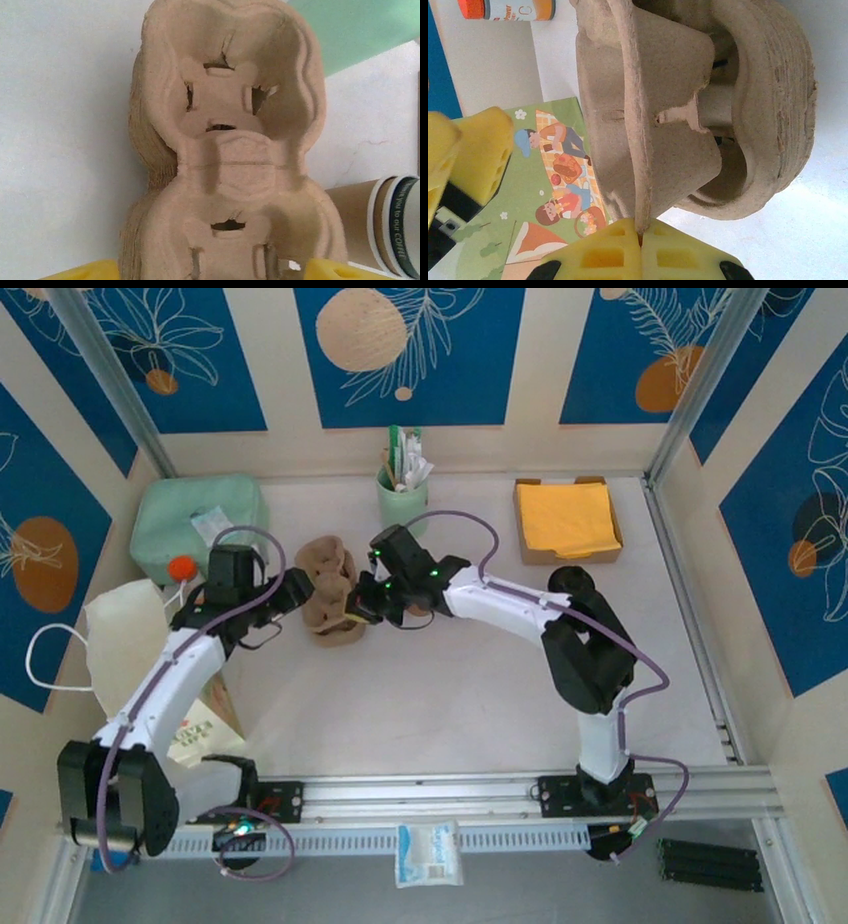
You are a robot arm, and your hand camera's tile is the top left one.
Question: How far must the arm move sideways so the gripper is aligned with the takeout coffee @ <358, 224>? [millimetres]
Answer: right by 126 millimetres

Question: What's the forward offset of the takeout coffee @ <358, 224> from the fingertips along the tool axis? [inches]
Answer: 5.5 inches

